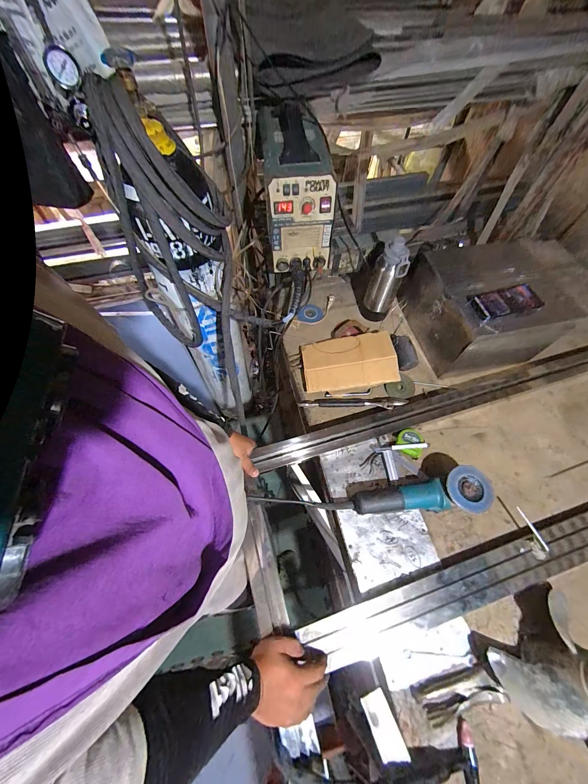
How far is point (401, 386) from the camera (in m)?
0.807
